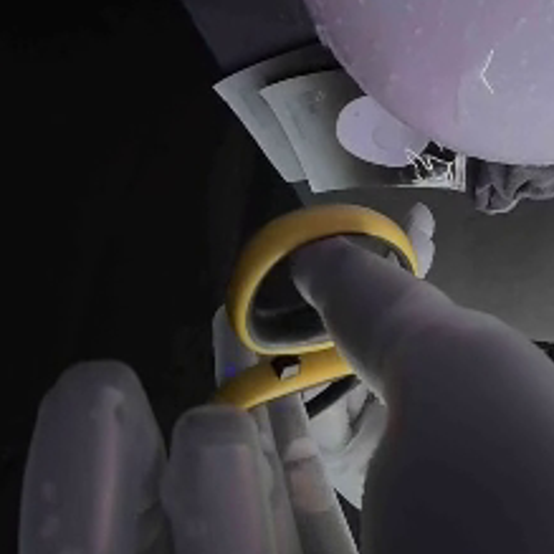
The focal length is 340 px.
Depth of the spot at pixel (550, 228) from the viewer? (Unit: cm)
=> 30.9 cm
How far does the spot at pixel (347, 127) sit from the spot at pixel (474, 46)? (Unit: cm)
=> 24.1 cm
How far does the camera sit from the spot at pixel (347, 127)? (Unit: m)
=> 0.308 m
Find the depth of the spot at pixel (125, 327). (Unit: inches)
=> 21.8 in
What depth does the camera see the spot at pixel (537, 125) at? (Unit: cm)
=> 8.2 cm
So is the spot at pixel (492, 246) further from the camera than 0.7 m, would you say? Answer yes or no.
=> No
